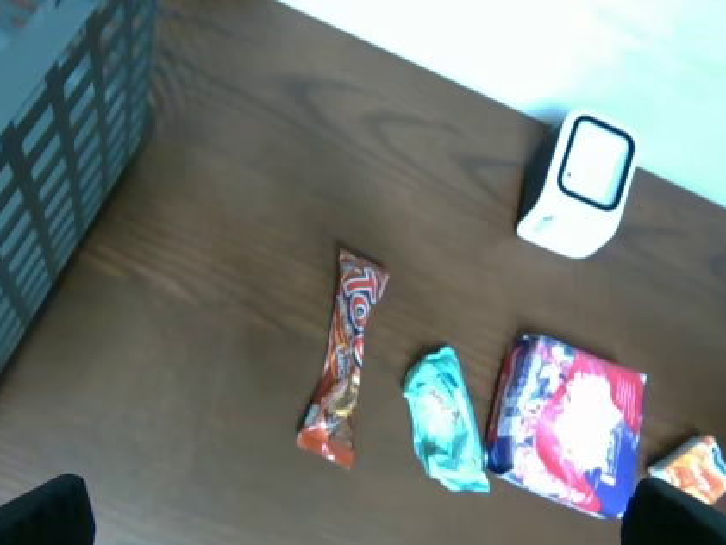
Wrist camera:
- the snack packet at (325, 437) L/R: left
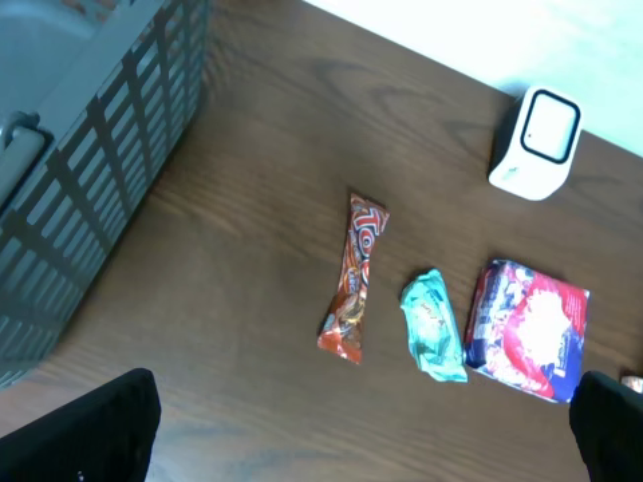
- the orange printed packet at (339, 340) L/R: left
